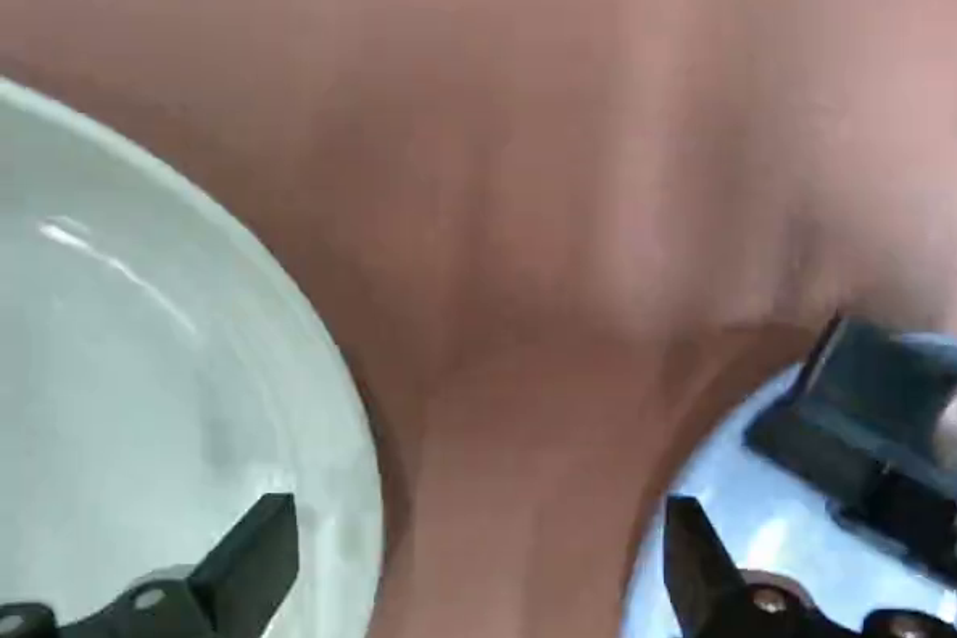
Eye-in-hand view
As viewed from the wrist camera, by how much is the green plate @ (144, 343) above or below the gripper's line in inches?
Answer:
Approximately 1.6 inches up.
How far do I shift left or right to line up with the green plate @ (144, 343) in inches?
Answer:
I'd say 3.3 inches to the left.
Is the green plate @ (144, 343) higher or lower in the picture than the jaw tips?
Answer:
In the picture, the green plate @ (144, 343) appears higher than the jaw tips.
